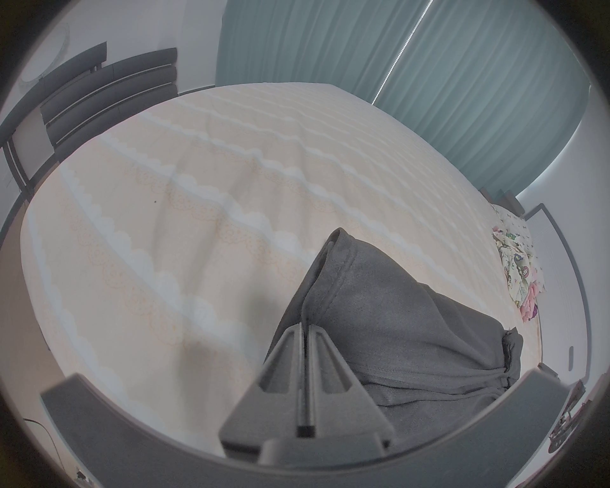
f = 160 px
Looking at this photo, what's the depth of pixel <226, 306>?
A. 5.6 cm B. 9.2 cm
B
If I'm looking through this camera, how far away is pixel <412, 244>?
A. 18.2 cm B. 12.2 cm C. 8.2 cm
A
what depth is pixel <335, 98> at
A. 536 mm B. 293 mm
A
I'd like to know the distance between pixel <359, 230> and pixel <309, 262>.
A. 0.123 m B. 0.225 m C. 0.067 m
C
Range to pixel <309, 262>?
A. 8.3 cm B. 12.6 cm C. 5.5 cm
B
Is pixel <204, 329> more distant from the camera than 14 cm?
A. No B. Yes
A
